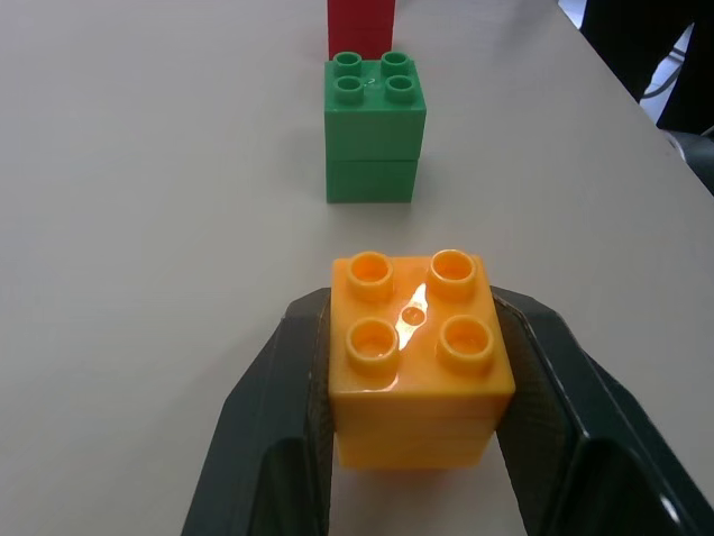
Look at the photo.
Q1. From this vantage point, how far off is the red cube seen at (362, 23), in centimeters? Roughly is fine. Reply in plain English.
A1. Seen from the camera, the red cube seen at (362, 23) lies at a depth of 20 centimeters.

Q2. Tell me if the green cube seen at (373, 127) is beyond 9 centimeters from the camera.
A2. Yes.

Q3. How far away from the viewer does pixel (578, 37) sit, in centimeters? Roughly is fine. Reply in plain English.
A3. From where the picture was taken, pixel (578, 37) is about 25 centimeters away.

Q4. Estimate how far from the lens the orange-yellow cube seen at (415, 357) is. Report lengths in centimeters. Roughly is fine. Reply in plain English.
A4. The range from the camera to the orange-yellow cube seen at (415, 357) is 8 centimeters.

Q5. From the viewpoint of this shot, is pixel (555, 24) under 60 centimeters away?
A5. Yes.

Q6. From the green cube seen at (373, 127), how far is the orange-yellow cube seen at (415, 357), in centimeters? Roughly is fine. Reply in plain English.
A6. As the crow flies, the green cube seen at (373, 127) to the orange-yellow cube seen at (415, 357) is 9 centimeters.

